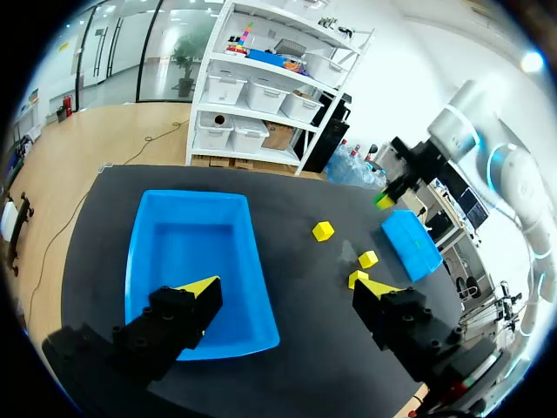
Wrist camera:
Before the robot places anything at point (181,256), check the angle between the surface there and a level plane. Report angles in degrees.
0
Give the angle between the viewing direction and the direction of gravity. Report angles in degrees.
48
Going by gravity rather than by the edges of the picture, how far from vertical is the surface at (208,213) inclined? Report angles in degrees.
2
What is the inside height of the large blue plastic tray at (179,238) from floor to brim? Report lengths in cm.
6.7
